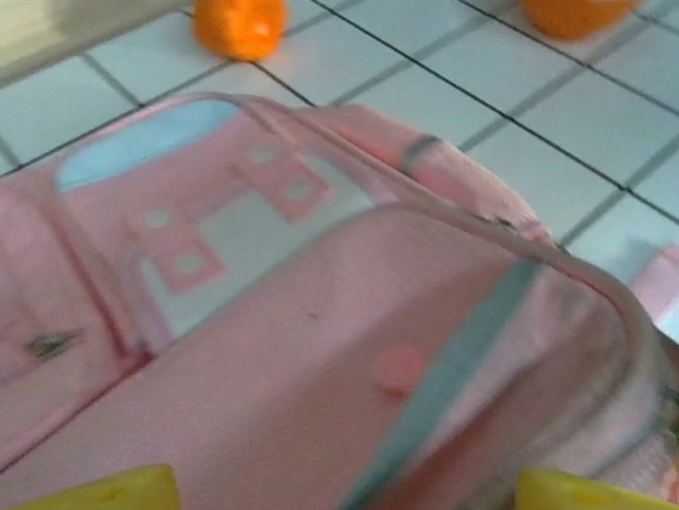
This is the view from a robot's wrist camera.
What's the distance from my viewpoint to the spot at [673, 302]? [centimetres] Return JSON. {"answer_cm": 33.3}
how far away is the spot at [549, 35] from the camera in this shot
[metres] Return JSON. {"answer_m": 0.498}
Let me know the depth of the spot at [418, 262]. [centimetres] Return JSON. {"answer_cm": 19.2}
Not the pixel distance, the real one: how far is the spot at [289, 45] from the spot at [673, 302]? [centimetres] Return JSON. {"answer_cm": 35.5}
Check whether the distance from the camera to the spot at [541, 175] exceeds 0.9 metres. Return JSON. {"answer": false}
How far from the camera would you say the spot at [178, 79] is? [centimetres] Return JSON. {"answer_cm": 46.7}
